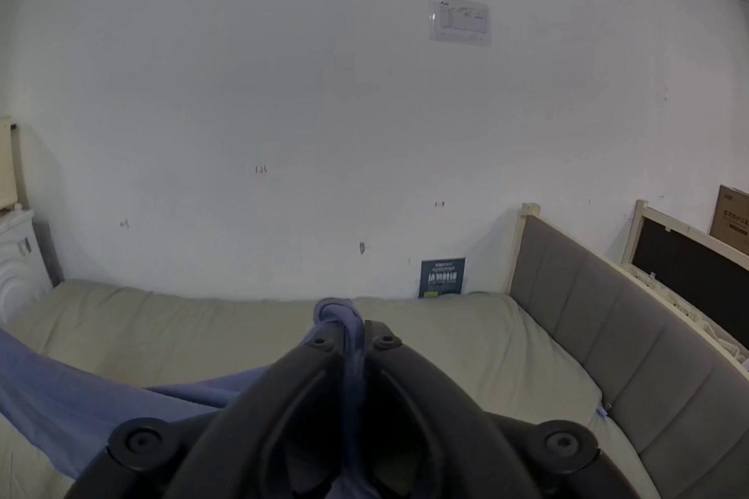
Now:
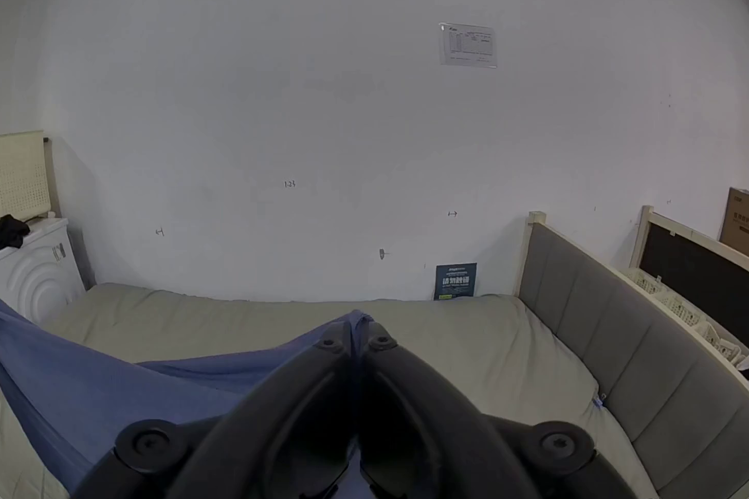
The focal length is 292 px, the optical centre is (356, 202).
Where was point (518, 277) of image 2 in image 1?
[509, 274]
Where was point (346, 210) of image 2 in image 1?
[323, 199]
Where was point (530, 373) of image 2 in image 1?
[527, 379]
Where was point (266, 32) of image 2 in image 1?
[240, 4]
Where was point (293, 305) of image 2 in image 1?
[266, 303]
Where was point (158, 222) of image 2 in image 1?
[123, 213]
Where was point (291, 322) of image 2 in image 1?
[264, 323]
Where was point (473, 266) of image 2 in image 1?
[461, 261]
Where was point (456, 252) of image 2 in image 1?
[443, 247]
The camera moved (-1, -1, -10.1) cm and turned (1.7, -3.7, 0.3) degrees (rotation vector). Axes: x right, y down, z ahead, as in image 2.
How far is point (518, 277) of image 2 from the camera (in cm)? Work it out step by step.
Match in image 1: (509, 274)
Lens distortion: too large to triangulate
Estimated depth ≈ 108.6 cm
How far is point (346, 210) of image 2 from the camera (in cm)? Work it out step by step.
Match in image 1: (323, 199)
Lens distortion: small
Corrected for the turn = (323, 199) rotated by (-1.7, 3.7, -0.3) degrees = (342, 208)
Parallax in x = 342 − 346 = -4 px, too small to triangulate
Estimated depth ≈ 108.7 cm
